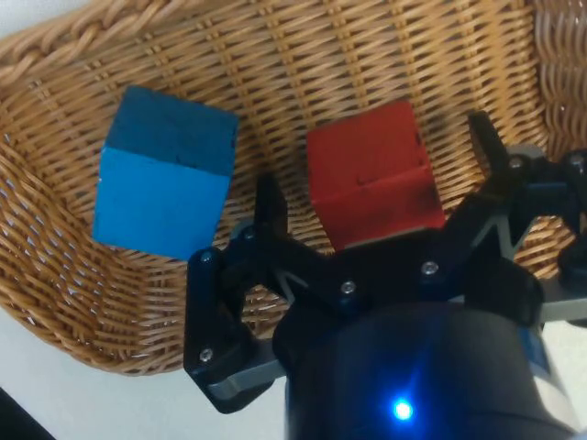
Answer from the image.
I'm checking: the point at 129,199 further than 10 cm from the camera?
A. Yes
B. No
A.
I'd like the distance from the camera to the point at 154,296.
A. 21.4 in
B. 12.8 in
B.
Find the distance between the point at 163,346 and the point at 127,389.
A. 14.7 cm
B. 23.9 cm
A.
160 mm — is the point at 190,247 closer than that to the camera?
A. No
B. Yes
A.
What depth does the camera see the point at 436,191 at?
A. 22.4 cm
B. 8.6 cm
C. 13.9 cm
A.
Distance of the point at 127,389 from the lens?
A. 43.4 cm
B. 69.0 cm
A.
